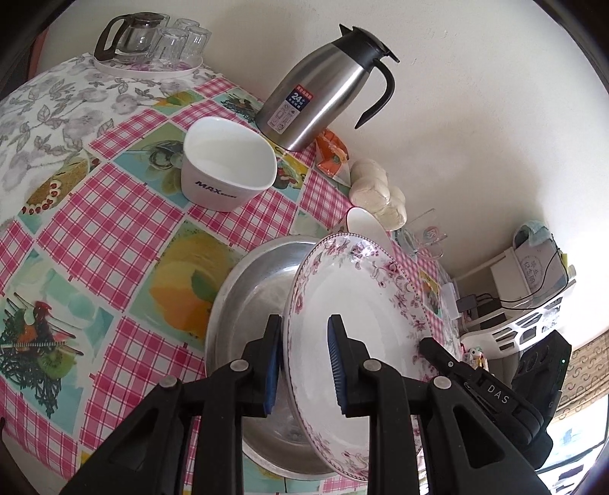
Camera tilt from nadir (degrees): 49
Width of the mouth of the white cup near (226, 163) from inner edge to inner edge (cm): 10.4
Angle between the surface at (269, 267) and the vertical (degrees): 41
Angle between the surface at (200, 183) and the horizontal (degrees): 77
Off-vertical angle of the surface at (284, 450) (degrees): 53
